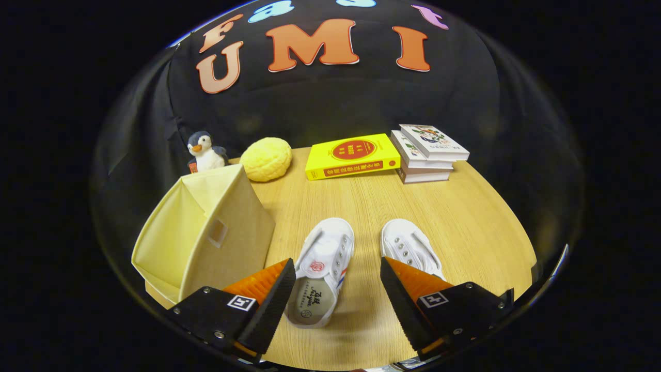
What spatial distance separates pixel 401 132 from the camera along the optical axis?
22.63 inches

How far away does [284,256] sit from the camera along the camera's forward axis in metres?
0.288

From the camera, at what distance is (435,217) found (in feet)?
1.072

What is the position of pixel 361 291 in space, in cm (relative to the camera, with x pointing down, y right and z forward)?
(18.3, 4.2, 22.7)

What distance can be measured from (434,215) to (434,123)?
22.09 inches

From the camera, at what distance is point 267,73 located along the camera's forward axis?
475 mm

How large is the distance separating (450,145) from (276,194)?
0.536 m

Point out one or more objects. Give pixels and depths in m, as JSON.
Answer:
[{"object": "yellow ball", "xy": [267, 159], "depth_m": 0.430}, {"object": "toy penguin", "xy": [206, 151], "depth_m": 0.464}, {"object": "storage box", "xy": [206, 232], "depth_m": 0.150}, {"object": "yellow book", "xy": [352, 155], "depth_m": 0.464}, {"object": "wooden table", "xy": [465, 217], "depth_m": 0.306}]

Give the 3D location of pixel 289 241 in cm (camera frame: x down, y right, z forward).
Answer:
(11.2, -9.2, 31.6)

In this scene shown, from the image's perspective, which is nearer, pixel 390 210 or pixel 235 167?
pixel 235 167

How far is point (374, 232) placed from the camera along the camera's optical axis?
322 millimetres

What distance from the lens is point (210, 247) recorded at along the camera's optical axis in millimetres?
151

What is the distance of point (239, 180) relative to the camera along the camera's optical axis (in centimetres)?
22.9

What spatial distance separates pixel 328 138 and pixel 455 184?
543mm

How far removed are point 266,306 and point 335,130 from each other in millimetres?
719

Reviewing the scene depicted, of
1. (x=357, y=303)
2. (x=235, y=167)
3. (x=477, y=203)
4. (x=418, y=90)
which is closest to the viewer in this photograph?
(x=357, y=303)

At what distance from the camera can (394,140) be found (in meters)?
0.565

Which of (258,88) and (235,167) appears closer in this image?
(235,167)
